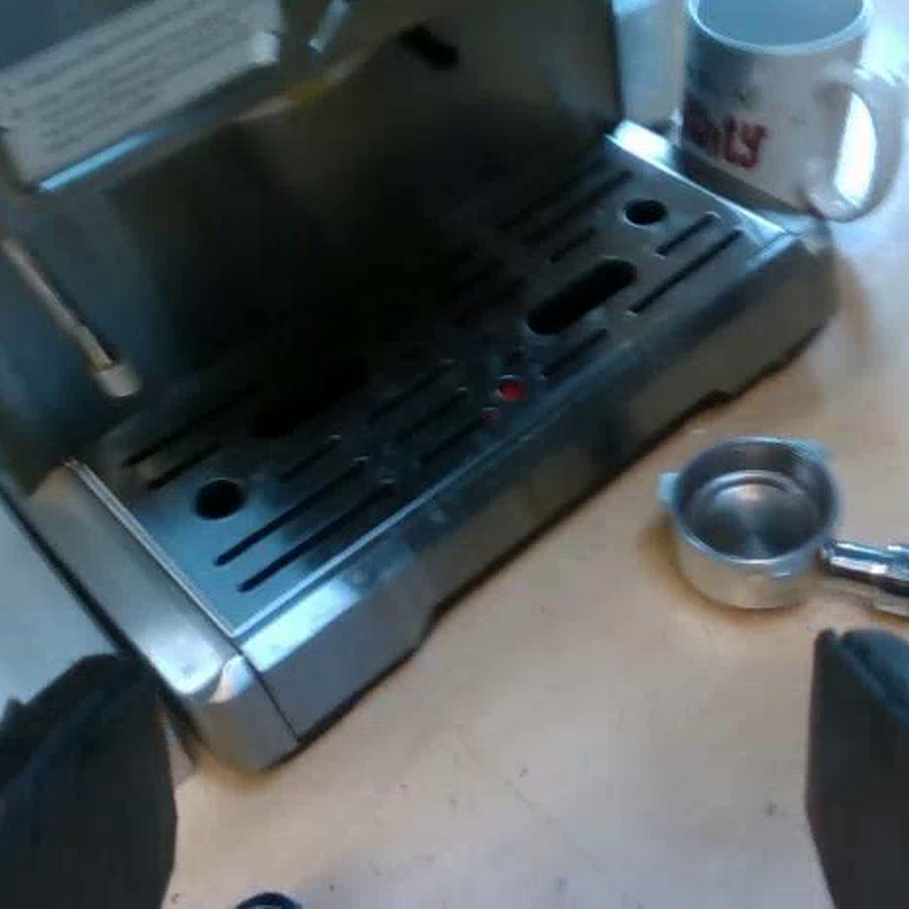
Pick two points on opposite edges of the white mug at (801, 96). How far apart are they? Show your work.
Physical span ≈ 9.9 cm
Edges: (685, 90), (908, 102)
Apparent span = √((908 − 685)² + (102 − 90)²) = 223 px
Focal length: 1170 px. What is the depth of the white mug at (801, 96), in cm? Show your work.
Distance from the camera = focal length × physical span ÷ apparent span = 1170 × 9.9 ÷ 223 = 51.9 cm
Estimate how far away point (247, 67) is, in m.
0.27
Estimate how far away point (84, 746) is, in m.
0.10
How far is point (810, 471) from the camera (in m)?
0.43
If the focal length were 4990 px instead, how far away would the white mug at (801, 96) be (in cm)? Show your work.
Distance from the camera = focal length × physical span ÷ apparent span = 4990 × 9.9 ÷ 223 = 221.5 cm
